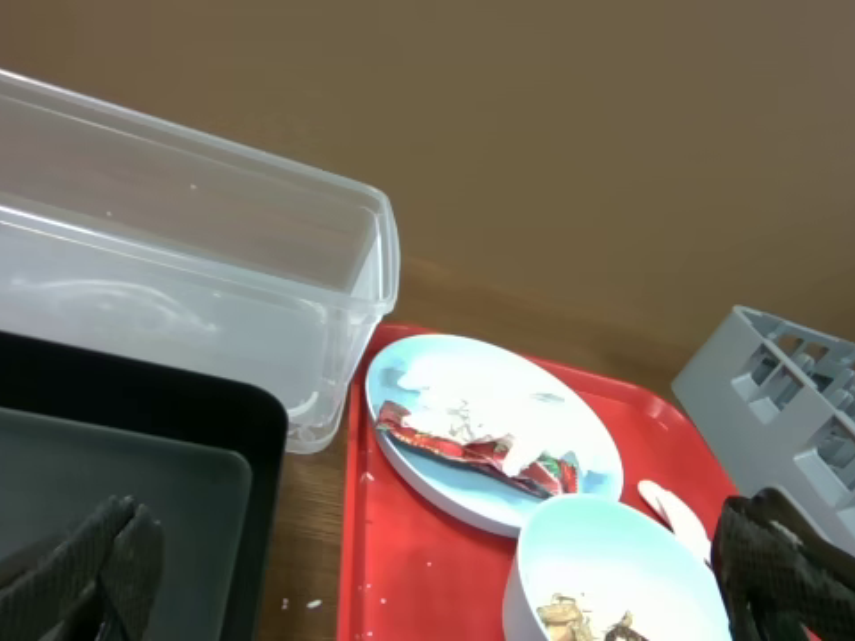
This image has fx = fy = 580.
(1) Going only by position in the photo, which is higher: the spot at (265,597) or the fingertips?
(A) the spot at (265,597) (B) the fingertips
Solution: B
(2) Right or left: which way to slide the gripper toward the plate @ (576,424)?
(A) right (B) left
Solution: A
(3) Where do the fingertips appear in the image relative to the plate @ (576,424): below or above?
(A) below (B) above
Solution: A
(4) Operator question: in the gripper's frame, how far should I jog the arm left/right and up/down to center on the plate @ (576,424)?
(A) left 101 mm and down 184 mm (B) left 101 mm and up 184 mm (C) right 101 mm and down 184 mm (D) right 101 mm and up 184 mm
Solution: C
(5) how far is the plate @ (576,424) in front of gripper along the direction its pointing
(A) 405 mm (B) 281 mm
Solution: B
